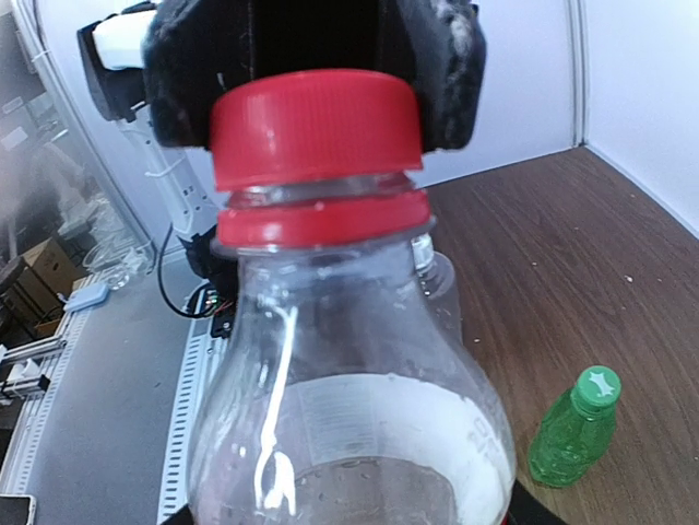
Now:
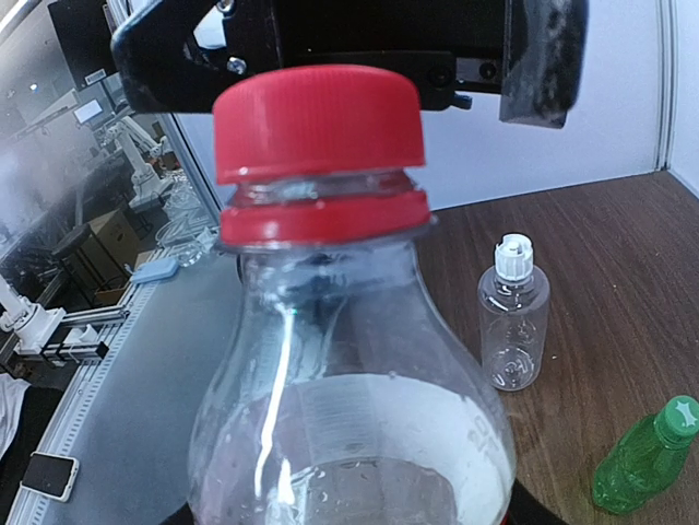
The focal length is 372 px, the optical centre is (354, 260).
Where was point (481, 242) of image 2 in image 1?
hidden
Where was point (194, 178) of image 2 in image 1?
[116, 200]
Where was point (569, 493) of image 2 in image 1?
hidden
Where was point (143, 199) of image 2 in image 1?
[72, 225]
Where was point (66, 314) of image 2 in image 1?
[6, 351]
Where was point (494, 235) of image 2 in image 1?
hidden
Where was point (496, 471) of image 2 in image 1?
on the gripper
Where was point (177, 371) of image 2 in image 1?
[116, 395]
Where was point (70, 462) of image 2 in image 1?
[27, 499]
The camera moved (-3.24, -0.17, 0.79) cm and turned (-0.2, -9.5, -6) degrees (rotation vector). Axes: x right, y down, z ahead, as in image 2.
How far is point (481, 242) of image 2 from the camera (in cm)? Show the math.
Same point in image 1: hidden, so can't triangulate
Depth by eye ≈ 58.3 cm
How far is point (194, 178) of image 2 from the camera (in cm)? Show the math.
Same point in image 1: (116, 200)
Lens distortion: too large to triangulate
Depth by eye ≈ 74.9 cm
